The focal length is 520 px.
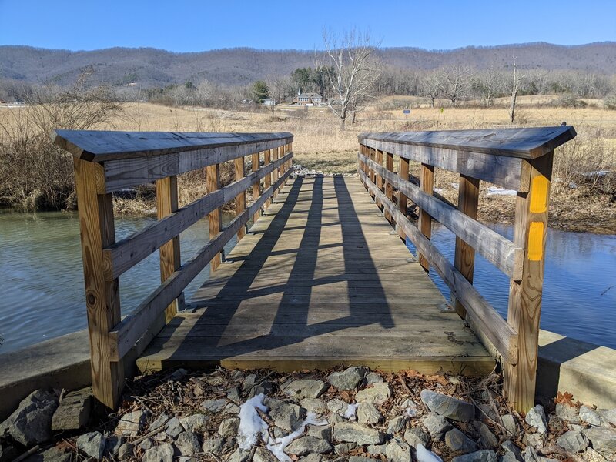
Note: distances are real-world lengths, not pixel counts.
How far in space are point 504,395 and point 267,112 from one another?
72320 millimetres

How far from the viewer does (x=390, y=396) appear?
104 inches

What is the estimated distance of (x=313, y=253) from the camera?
5730 mm

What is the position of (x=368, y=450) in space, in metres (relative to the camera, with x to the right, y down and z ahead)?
(0.27, 0.97, 2.29)

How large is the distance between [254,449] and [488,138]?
6.84ft

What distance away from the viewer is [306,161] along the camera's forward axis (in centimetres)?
2134

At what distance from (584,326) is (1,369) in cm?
517

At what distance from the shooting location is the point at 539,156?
88.6 inches

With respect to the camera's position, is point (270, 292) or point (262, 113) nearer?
point (270, 292)

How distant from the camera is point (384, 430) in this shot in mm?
2410

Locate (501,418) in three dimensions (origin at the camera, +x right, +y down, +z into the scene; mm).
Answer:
(932, 902, 2484)

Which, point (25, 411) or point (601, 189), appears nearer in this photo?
point (25, 411)

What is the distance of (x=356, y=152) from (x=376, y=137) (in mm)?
15363

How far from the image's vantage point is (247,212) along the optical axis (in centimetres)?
641

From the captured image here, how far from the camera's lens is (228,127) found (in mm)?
28031

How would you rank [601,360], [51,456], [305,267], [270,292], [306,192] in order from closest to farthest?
1. [51,456]
2. [601,360]
3. [270,292]
4. [305,267]
5. [306,192]

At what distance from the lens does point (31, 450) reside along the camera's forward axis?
7.45ft

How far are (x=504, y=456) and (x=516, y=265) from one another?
33.5 inches

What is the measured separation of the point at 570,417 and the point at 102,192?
2.48m

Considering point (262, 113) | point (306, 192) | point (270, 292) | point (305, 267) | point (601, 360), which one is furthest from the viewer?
point (262, 113)

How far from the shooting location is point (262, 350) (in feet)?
10.0

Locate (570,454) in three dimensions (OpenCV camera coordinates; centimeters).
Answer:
(117, 100, 230)
